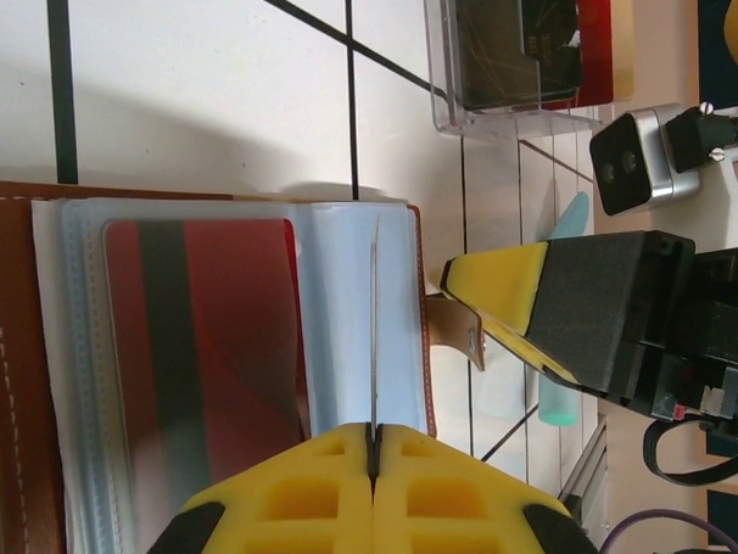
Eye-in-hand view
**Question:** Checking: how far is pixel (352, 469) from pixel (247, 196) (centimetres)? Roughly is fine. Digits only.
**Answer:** 9

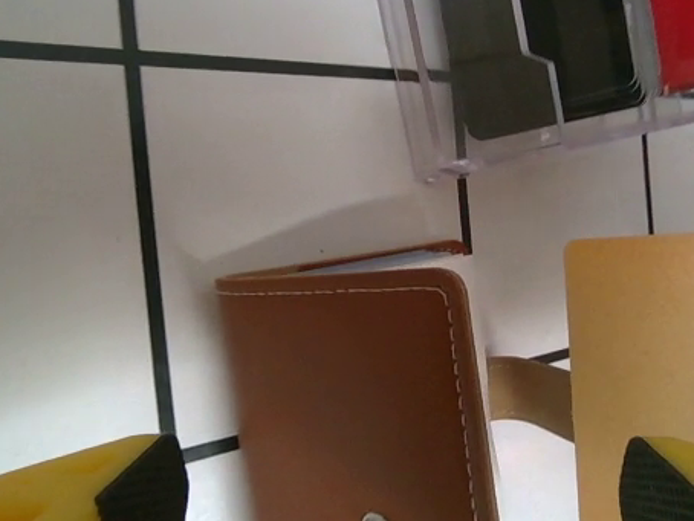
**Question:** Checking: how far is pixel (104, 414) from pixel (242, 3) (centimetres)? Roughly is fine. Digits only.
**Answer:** 11

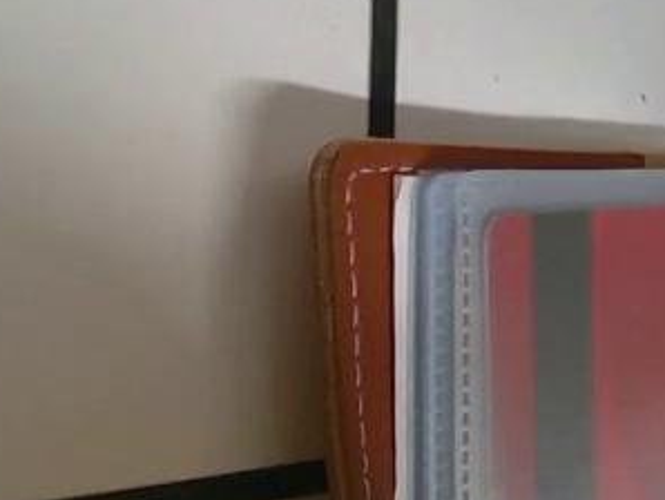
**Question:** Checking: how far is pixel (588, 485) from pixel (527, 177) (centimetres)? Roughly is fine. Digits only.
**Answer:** 4

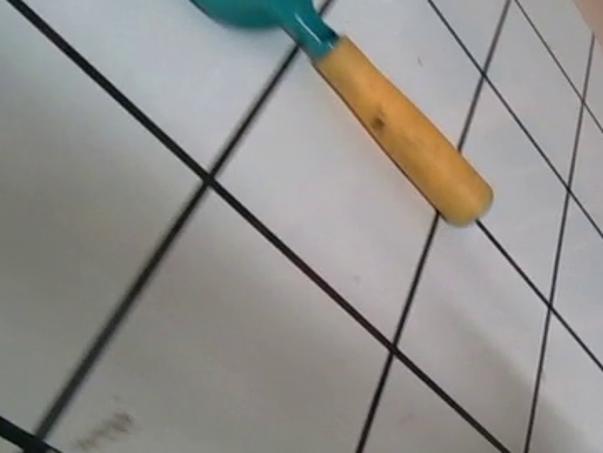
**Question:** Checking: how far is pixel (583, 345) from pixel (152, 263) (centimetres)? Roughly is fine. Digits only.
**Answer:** 27

